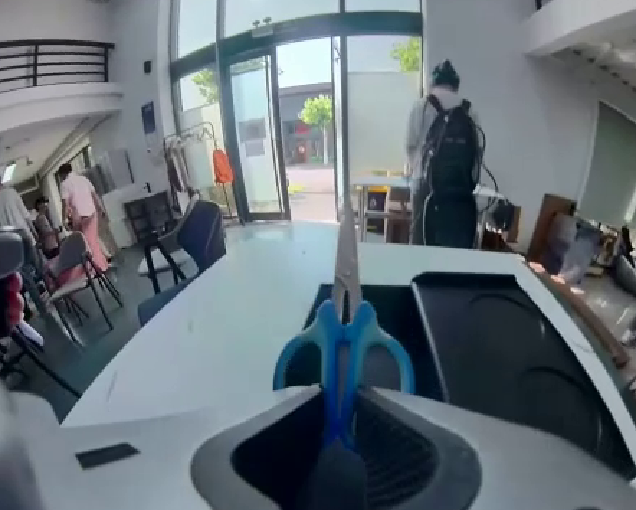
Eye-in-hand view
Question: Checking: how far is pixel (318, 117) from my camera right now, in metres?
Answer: About 2.677 m

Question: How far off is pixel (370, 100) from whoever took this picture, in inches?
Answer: About 96.1 in

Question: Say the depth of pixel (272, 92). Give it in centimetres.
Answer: About 261.6 cm

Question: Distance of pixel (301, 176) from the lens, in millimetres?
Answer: About 3085 mm

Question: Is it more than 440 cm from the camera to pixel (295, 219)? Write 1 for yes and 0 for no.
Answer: 0

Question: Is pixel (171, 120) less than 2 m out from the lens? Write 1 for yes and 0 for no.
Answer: 0

